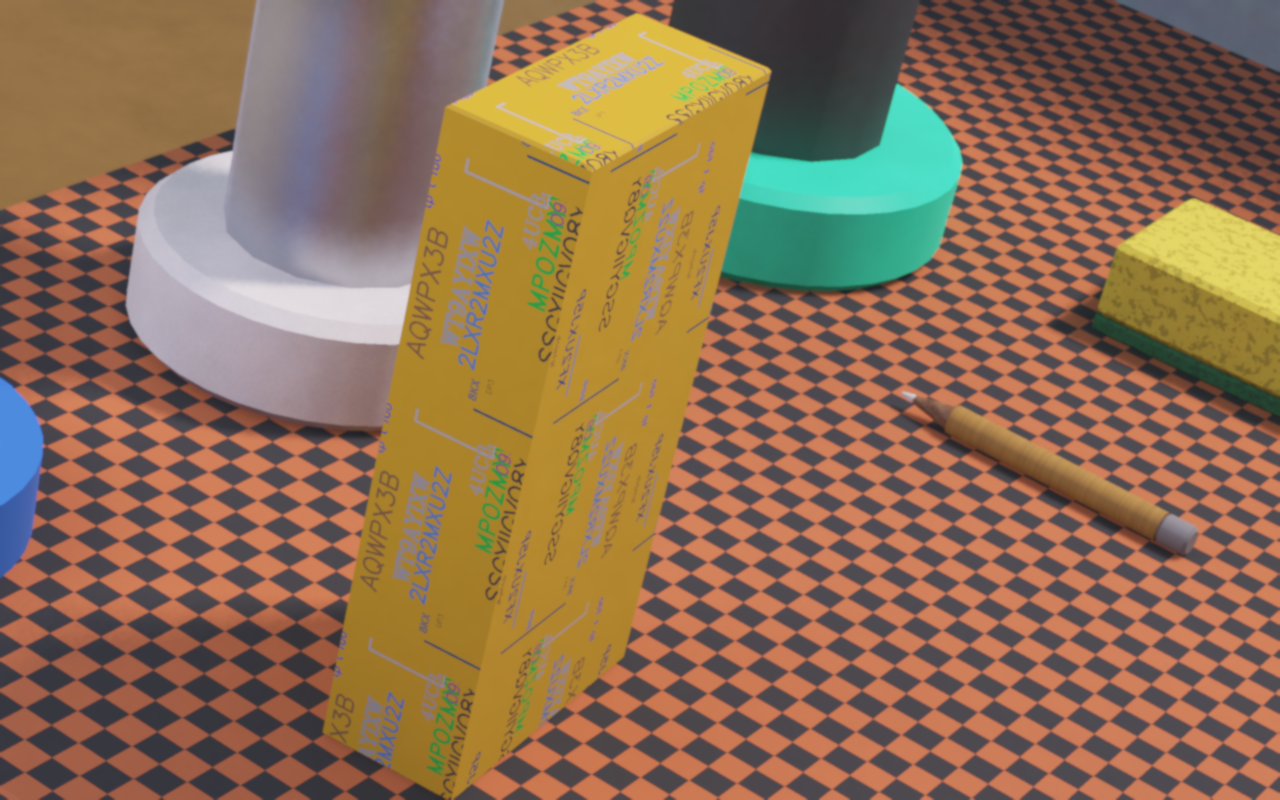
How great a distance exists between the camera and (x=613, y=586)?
2.507 ft

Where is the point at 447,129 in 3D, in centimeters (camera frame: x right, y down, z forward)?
(-4.2, -5.8, 65.9)

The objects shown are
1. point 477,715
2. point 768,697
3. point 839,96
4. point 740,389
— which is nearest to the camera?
point 477,715

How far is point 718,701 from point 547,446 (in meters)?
0.128

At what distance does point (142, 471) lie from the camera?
32.42 inches

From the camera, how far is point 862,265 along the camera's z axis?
3.286ft

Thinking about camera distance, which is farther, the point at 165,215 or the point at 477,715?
the point at 165,215

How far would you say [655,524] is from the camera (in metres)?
0.773

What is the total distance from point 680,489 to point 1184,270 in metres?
0.219

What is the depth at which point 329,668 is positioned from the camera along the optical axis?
0.763 meters

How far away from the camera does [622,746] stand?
76.1 centimetres

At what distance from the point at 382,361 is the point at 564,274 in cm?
20.3

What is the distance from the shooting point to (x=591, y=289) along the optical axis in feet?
2.200

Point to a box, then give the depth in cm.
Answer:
(539,393), 67.1 cm

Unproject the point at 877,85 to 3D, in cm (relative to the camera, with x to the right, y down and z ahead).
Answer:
(7.8, -10.4, 100.5)

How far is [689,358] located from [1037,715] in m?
0.150

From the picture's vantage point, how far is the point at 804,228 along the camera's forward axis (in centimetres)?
98.6

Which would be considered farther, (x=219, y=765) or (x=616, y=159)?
(x=219, y=765)
